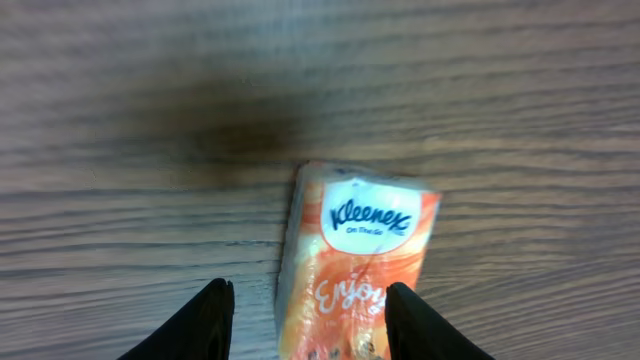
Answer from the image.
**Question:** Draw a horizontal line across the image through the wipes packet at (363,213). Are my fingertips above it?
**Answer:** No.

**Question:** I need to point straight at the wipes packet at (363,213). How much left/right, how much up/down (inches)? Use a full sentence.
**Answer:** The planar move that aligns the end effector with the wipes packet at (363,213) is 0.6 inches right and 0.5 inches up.

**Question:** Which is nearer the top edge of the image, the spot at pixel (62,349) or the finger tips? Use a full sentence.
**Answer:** The finger tips are closer to the top edge than the spot at pixel (62,349).

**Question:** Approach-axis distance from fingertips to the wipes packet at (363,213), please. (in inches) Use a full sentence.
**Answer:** Projected onto the approach axis, the distance from the fingertips to the wipes packet at (363,213) comes to 1.0 inches.

